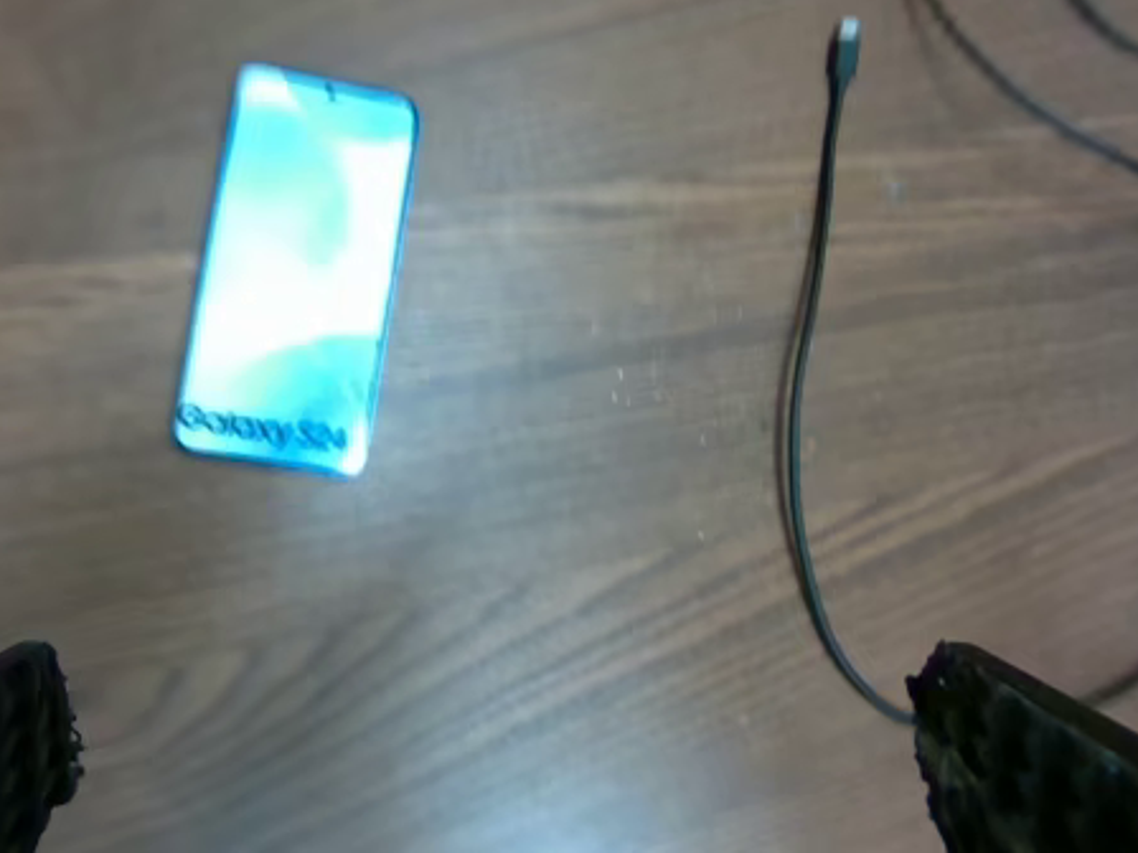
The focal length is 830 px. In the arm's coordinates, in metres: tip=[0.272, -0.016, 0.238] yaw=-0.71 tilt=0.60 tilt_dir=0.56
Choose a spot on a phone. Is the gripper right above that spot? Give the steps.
Phone: pixel (313, 178)
Spot straight below the gripper: (350, 544)
Offset right in the image ~ -0.019 m
Offset up in the image ~ 0.147 m
Image right, in the arm's axes = (cos(yaw), sin(yaw)) = (cos(-0.71), sin(-0.71)) = (0.758, -0.652)
Image up, in the arm's axes = (-sin(yaw), cos(yaw)) = (0.652, 0.758)
Move = offset right * image right + offset up * image up = -0.019 * (0.758, -0.652) + 0.147 * (0.652, 0.758) = (0.081, 0.124) m
Target = tip + move = (0.272, -0.016) + (0.081, 0.124) = (0.353, 0.108) m
Length of the move = sqrt(0.081**2 + 0.124**2) = 0.148 m
Lined up (within 0.02 m)? 0.148 >= 0.02, so no
